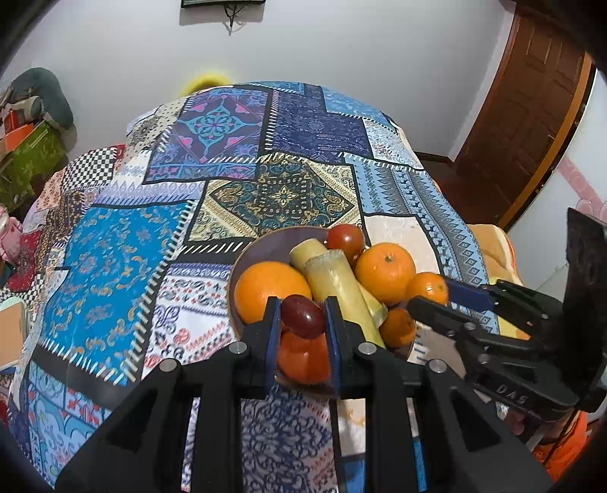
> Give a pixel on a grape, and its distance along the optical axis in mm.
[302, 317], 108 mm
